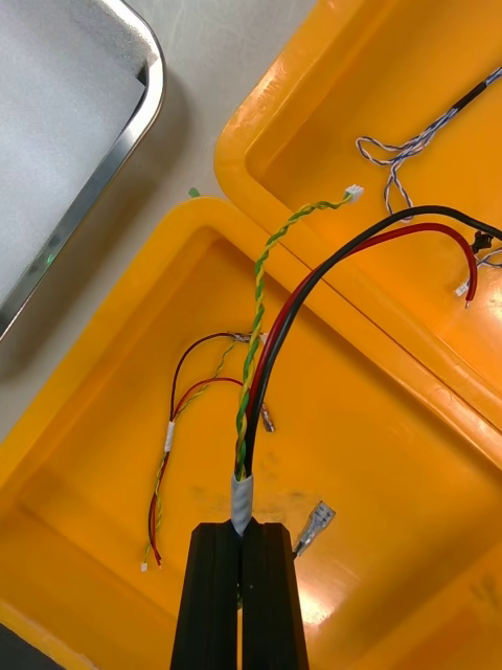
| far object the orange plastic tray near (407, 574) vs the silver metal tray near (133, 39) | orange plastic tray |
